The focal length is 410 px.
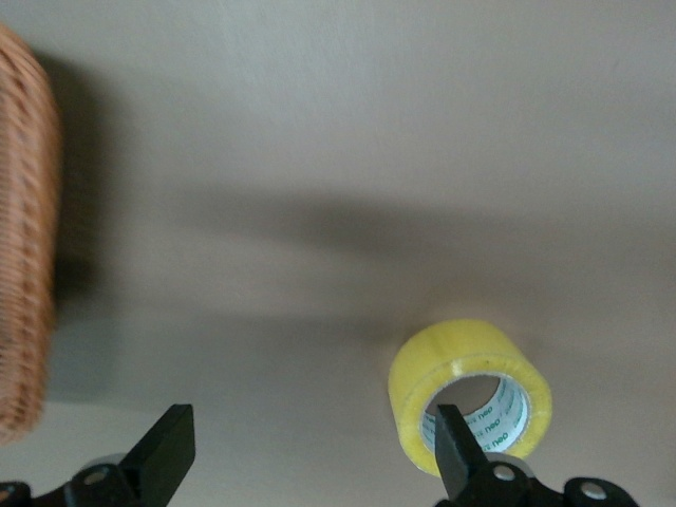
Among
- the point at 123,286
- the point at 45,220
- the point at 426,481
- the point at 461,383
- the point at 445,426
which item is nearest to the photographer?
the point at 445,426

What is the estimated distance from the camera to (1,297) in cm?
22.1

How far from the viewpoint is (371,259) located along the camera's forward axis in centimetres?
29.4

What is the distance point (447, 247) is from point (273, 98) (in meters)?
0.155

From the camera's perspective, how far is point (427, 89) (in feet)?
0.852

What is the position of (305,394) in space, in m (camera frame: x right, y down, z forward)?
(-0.028, 0.109, 0.327)

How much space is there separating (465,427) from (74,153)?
0.882 feet

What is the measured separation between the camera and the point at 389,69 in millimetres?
255

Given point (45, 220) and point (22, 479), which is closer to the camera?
point (45, 220)

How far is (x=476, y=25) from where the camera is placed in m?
0.250

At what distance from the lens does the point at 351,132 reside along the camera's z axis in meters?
0.266

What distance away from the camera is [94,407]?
31.6 cm

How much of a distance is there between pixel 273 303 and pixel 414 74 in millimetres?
183

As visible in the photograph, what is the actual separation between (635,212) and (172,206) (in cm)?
32.5

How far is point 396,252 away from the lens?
293 mm

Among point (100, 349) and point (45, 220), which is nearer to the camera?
point (45, 220)

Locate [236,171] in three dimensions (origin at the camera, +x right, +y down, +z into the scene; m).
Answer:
(-0.069, -0.057, 0.268)

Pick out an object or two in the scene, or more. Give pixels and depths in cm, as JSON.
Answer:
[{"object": "brown basket", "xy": [26, 265], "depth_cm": 21.4}, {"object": "tape", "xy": [470, 396], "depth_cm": 33.6}]
